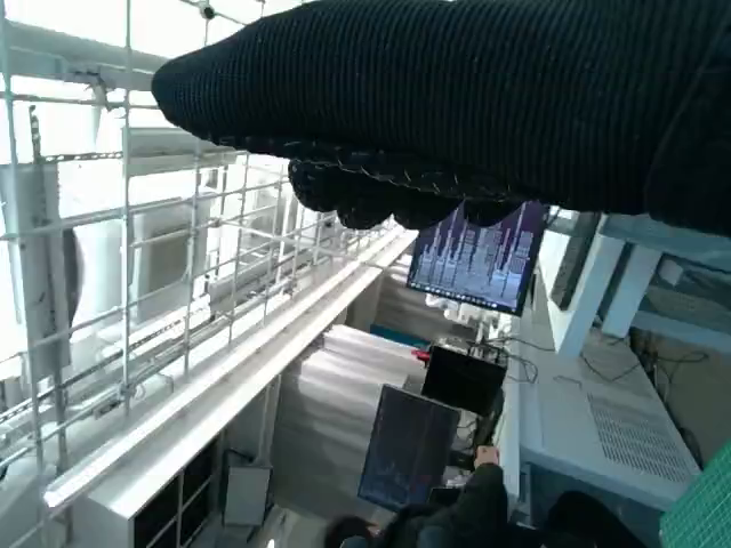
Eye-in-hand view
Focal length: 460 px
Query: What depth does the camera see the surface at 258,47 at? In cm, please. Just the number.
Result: 7.0
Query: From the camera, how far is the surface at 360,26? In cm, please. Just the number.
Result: 6.3
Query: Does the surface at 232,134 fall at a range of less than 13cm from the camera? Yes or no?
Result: Yes.
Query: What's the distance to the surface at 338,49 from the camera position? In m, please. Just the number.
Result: 0.064
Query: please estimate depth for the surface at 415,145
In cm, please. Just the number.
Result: 6.5
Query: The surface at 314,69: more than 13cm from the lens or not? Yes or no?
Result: No.
